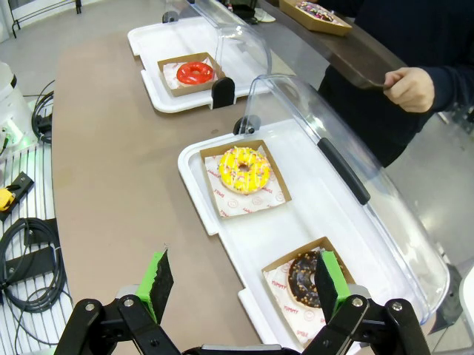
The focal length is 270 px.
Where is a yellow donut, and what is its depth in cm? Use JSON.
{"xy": [244, 169], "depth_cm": 47.9}
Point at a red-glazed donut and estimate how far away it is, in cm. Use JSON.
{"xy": [193, 73], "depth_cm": 61.1}
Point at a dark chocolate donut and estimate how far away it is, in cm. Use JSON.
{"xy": [304, 265], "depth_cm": 38.7}
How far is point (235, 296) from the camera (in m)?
0.388
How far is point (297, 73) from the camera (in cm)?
226.9
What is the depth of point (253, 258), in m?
0.418
